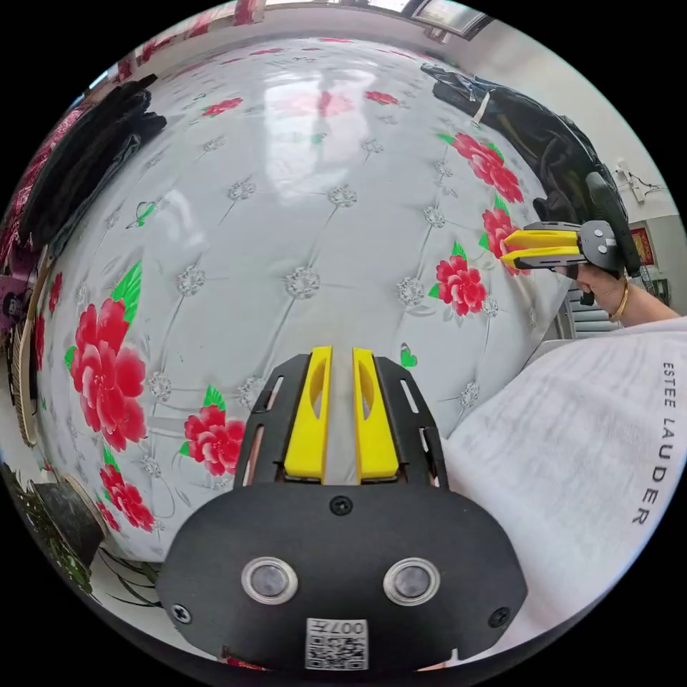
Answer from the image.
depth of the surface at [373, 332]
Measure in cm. approx. 21.4 cm
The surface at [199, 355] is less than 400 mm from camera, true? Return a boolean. true
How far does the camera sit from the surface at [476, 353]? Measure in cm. approx. 23.6 cm
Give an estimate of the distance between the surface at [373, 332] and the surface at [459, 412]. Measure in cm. approx. 15.7 cm
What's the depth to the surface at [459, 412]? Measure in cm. approx. 23.0 cm
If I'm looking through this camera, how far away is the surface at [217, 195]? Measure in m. approx. 0.177 m
